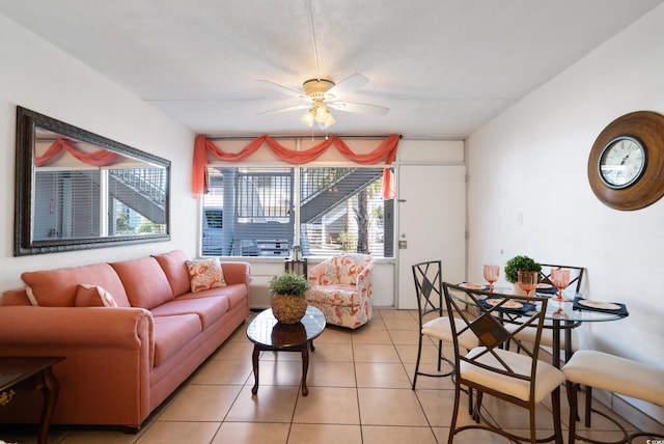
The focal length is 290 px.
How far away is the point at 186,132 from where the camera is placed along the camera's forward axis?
160 inches

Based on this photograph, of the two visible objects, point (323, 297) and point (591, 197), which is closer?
point (591, 197)

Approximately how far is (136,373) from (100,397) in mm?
266

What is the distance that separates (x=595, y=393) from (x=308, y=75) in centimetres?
340

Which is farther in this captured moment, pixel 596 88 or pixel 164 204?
pixel 164 204

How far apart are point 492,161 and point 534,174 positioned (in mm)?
840

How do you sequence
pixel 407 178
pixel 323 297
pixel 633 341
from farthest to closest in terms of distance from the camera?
pixel 407 178 > pixel 323 297 > pixel 633 341

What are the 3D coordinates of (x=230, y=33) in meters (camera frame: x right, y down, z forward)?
(-0.71, -1.32, 2.02)

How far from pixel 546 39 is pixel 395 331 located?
119 inches

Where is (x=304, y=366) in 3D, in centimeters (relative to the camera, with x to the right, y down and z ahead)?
(-20, 107, 214)

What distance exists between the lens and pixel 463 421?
1.89m

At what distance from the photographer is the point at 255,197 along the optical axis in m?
4.48

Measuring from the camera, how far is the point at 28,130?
2.01m

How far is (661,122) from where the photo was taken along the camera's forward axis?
1727 millimetres

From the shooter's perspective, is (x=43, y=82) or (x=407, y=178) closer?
(x=43, y=82)

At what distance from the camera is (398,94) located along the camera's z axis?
9.71 feet

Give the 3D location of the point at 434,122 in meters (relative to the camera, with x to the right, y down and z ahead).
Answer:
(1.33, -1.29, 3.76)

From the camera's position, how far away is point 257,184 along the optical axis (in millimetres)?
4480

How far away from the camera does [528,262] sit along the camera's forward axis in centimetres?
196

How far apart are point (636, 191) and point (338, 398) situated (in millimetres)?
2426

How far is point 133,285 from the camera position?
8.34 feet

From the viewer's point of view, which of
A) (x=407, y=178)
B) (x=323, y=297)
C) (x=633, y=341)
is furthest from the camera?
(x=407, y=178)

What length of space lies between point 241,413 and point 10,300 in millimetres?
1637
